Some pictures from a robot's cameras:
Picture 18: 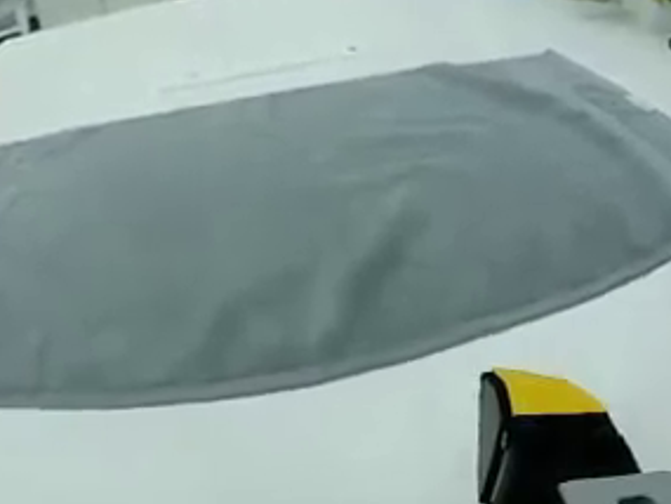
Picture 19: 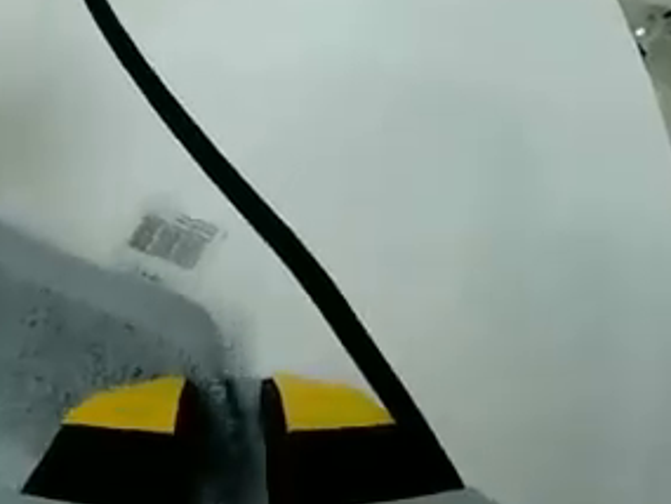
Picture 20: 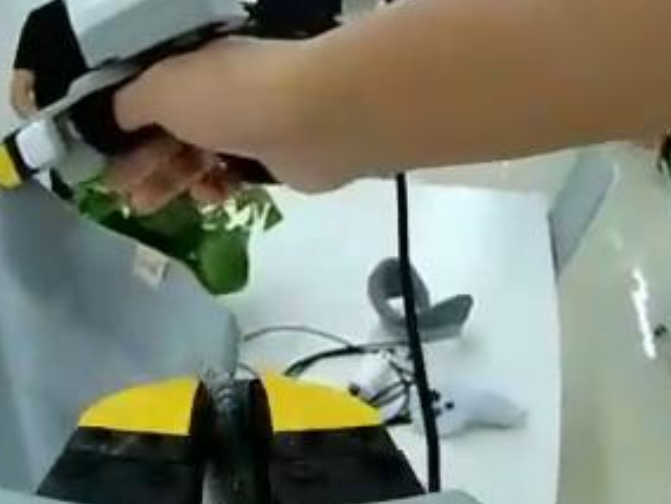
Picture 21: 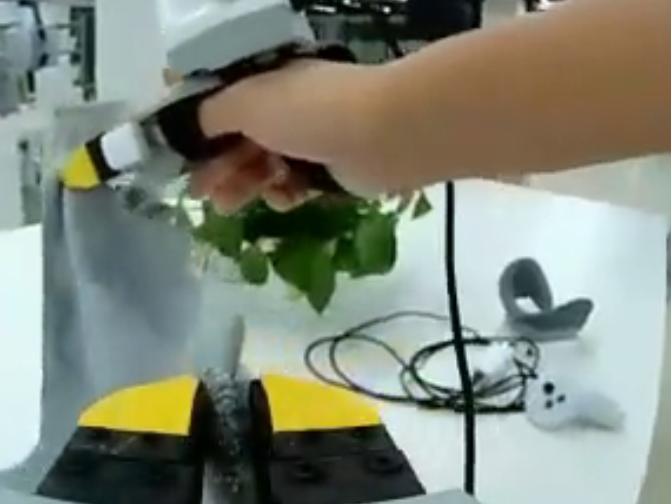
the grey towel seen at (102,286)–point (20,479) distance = 26.4 cm
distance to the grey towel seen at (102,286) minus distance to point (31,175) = -214.0 cm
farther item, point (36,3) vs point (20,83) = point (36,3)
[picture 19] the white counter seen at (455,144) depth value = 18.9 cm
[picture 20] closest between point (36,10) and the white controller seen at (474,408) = the white controller seen at (474,408)
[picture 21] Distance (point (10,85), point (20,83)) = 10.6 cm
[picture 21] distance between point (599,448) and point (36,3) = 697.9 cm
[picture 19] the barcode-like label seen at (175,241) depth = 15.1 cm
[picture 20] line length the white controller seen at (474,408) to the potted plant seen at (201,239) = 37.4 cm
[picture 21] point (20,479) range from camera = 37.4 cm
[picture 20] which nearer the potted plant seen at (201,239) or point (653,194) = the potted plant seen at (201,239)
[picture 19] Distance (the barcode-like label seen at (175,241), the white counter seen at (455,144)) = 11.1 cm
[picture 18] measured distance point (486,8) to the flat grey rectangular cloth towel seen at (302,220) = 59.8 cm
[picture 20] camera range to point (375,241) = 114.0 cm
